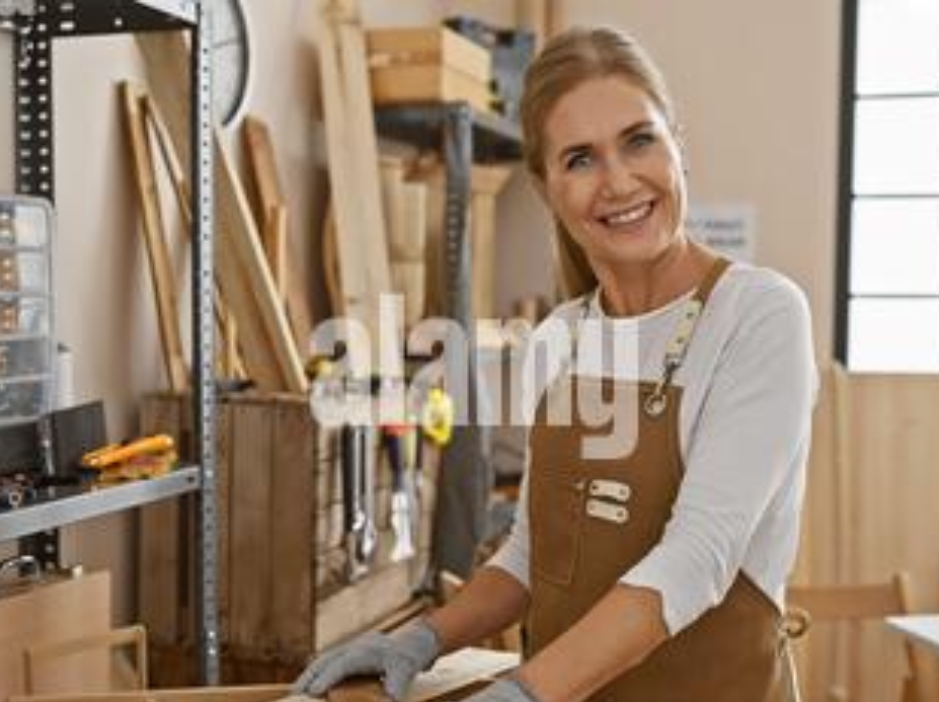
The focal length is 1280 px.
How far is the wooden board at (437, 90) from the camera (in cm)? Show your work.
Opposite edges: (369, 84), (490, 90)
Actual size ≈ 28.4 cm
Size in pixels = √((490 − 369)² + (90 − 84)²) = 121 px
Distance = focal length × actual size / size in pixels = 1280 × 28.4 / 121 = 300.4 cm
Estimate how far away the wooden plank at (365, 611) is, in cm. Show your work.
Opposite edges: (313, 631), (416, 576)
Actual size ≈ 22.3 cm
Size in pixels = √((416 − 313)² + (631 − 576)²) = 117 px
Distance = focal length × actual size / size in pixels = 1280 × 22.3 / 117 = 244.0 cm
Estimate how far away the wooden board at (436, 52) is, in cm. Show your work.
Opposite edges: (366, 41), (491, 56)
Actual size ≈ 29.8 cm
Size in pixels = √((491 − 366)² + (56 − 41)²) = 126 px
Distance = focal length × actual size / size in pixels = 1280 × 29.8 / 126 = 302.7 cm
